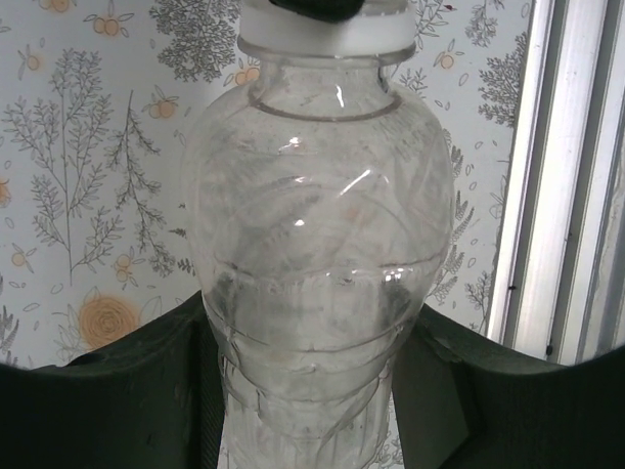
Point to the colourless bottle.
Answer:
(319, 245)

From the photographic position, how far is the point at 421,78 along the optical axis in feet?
0.79

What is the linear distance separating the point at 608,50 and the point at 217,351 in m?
0.27

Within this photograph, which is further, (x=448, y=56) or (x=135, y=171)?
(x=135, y=171)

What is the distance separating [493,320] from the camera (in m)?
0.26

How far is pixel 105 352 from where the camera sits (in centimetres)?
7.9

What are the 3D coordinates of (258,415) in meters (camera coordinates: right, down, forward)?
(-0.014, 0.045, 0.100)

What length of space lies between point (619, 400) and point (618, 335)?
279mm

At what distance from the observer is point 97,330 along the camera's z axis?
27.7 cm

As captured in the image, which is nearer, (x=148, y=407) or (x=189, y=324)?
(x=148, y=407)

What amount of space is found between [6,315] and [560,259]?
1.238 feet

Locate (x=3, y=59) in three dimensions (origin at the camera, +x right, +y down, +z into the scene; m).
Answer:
(-0.203, -0.114, 0.256)

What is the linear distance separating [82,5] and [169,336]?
0.848 feet

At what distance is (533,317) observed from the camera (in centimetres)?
25.7

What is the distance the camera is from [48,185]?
0.27m

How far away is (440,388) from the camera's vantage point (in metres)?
0.07

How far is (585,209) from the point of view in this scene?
0.25 m

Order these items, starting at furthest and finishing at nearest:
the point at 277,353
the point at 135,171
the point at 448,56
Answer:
the point at 135,171
the point at 448,56
the point at 277,353
